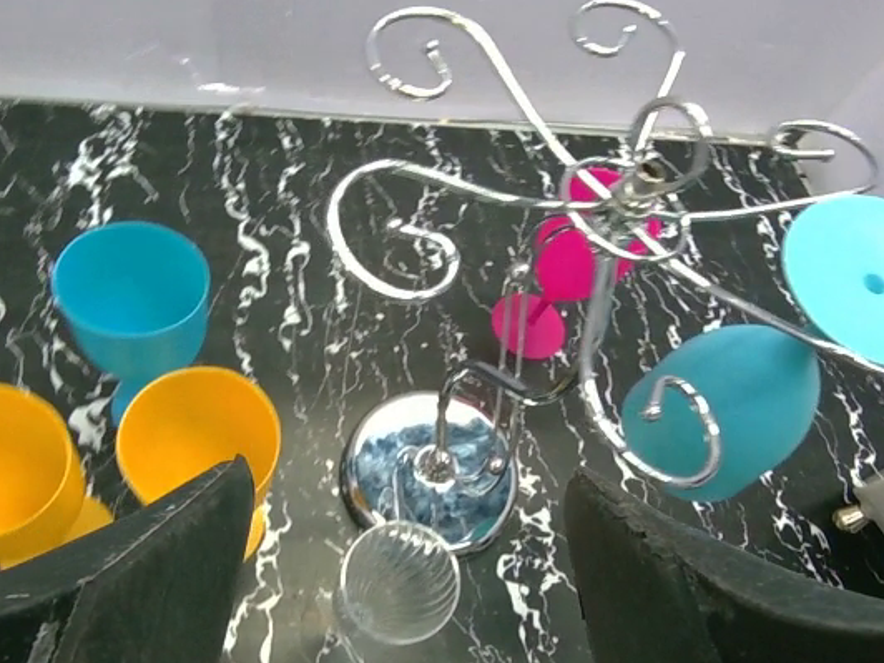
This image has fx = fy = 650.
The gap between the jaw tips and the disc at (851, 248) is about 20.5 centimeters.
